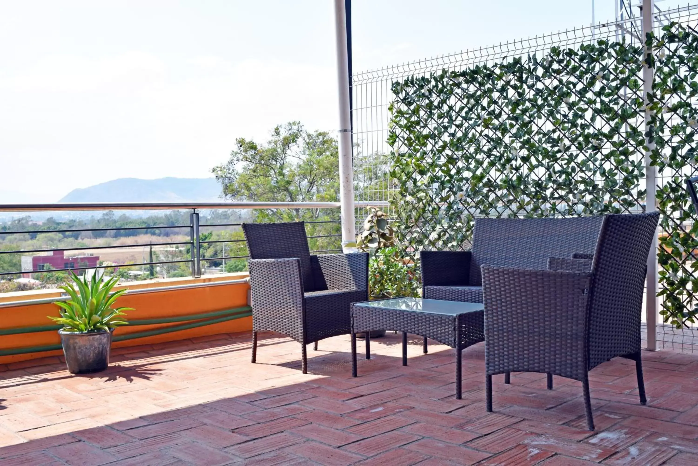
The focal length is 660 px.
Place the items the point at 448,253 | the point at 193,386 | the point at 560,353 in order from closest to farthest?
the point at 560,353 → the point at 193,386 → the point at 448,253

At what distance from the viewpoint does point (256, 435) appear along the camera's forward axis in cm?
253

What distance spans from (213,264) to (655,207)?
15712mm

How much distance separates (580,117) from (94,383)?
3216 millimetres

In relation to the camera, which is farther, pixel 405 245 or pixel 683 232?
pixel 405 245

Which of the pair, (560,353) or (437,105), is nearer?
(560,353)

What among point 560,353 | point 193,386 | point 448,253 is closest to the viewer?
point 560,353

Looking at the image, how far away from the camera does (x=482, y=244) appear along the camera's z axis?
4.12m

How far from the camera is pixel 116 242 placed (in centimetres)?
2211

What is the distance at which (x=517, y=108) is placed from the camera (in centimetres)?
436

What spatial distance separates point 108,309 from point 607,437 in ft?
9.19

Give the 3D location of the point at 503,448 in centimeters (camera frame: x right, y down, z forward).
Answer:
(54, 76, 231)

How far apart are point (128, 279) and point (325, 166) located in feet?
50.0

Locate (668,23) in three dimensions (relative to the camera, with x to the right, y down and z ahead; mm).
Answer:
(1868, -1227, 3855)

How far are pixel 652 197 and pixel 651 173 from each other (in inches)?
5.5

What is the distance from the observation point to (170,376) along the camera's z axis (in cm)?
357

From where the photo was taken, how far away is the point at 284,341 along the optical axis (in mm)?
4535

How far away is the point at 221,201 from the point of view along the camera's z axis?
5039 millimetres

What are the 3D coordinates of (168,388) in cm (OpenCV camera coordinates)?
(-91, 78, 330)

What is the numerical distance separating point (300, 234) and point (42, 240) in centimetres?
1728

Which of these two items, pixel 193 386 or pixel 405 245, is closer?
pixel 193 386

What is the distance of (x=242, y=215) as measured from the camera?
16.2 metres

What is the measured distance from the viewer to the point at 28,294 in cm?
412
